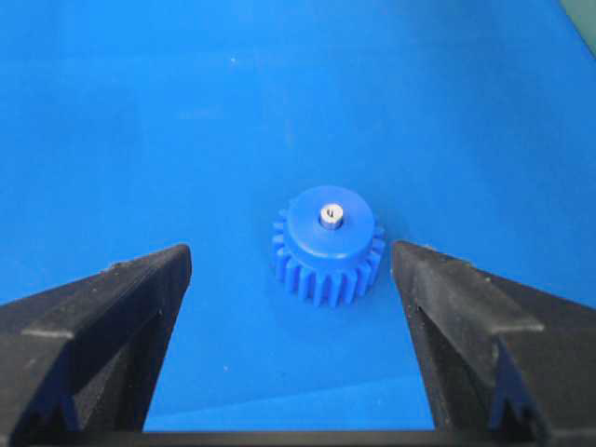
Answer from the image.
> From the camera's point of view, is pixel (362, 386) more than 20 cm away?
Yep.
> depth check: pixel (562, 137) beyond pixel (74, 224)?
Yep.
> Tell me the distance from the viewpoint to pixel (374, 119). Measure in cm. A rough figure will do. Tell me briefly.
44 cm or so.
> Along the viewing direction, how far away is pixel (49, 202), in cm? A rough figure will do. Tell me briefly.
The depth is 38 cm.
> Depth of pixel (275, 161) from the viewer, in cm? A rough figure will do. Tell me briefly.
41 cm or so.
